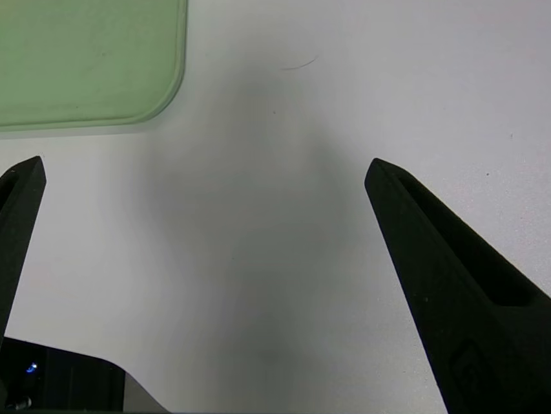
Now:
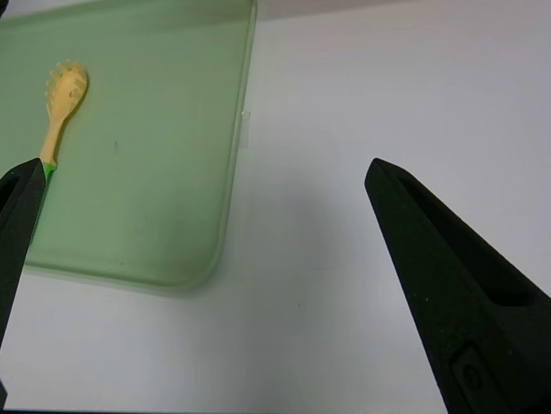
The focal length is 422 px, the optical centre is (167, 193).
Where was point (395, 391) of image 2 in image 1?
hidden
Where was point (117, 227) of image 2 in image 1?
[66, 68]
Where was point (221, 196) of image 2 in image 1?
[176, 9]
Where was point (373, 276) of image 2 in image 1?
[355, 65]
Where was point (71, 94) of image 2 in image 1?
out of view
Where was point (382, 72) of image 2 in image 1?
out of view
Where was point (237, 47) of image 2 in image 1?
out of view
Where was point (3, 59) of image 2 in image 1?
out of view
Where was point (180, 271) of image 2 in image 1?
[139, 102]
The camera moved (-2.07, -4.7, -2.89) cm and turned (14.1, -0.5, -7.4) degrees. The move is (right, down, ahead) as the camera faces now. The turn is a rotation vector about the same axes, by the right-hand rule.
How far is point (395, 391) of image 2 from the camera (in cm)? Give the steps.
Same point in image 1: hidden, so can't triangulate
Estimated depth ≈ 22.0 cm
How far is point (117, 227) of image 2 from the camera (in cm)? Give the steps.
Same point in image 1: (66, 68)
Lens distortion: small
Corrected for the turn = (66, 68) rotated by (-14.1, 0.5, 7.4) degrees = (84, 164)
Parallax in y = 164 - 227 = -63 px
Pixels from centre = 164 - 193 = -29 px
Depth = (focal length · move down - pixels from centre · move ahead) / parallax = (422 · (-4.7) - (-29) · (-2.89)) / (-63) = (-1983.4 - 83.81) / (-63) = -2067.21 / (-63) = 32.8 cm
